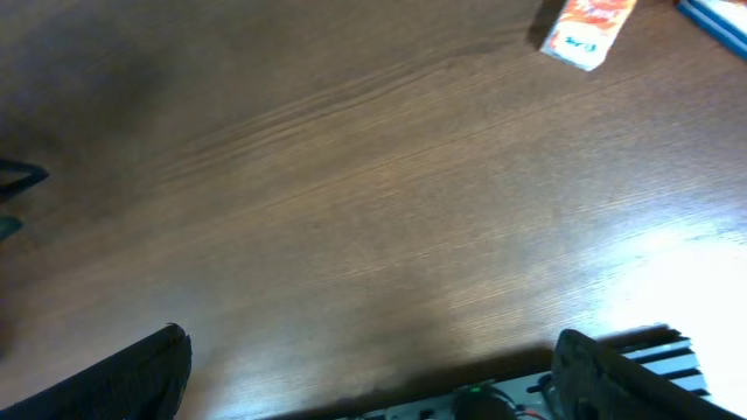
[request] Looking at the image, is the orange box seen at (590, 22) situated on the gripper's left or right?
[reply] My answer: right.
[request] If the end effector travels 73 centimetres straight along where it's pointed, does it stop short of the orange box seen at (590, 22)?
[reply] No.
[request] What is the vertical displacement of the orange box seen at (590, 22) from the gripper axis in the end effector's frame?
[reply] A correction of 8.3 centimetres up.
